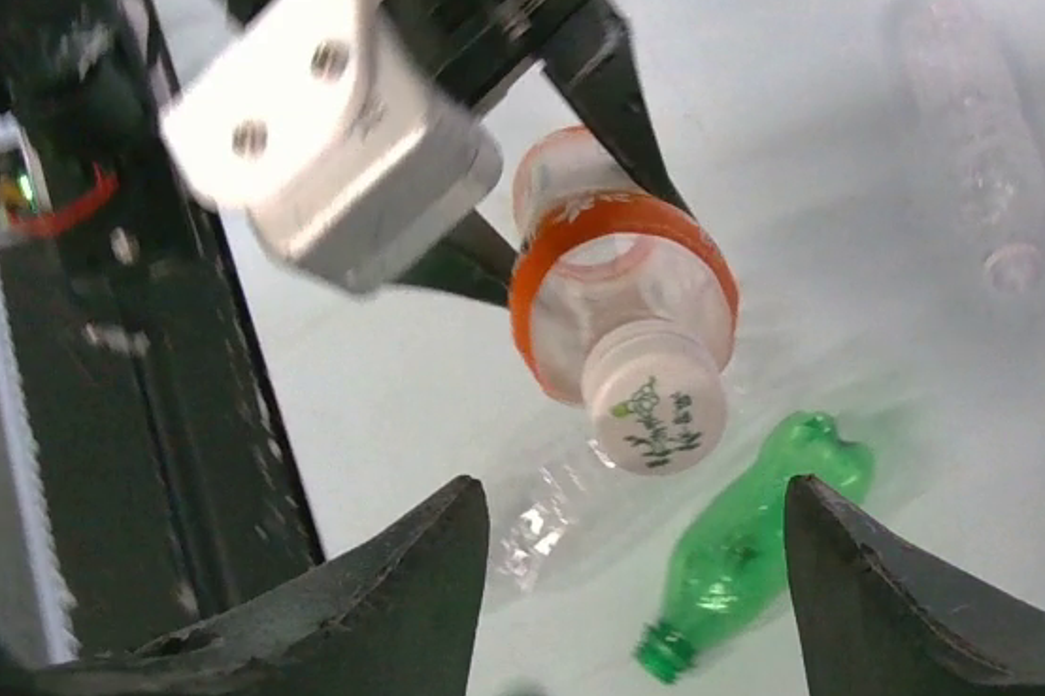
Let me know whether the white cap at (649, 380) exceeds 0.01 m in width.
Yes.
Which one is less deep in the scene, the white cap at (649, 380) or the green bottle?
white cap
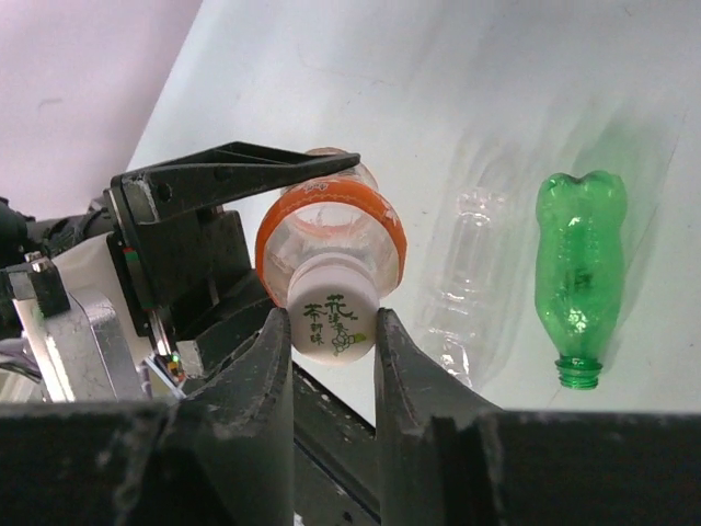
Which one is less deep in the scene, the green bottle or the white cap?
white cap
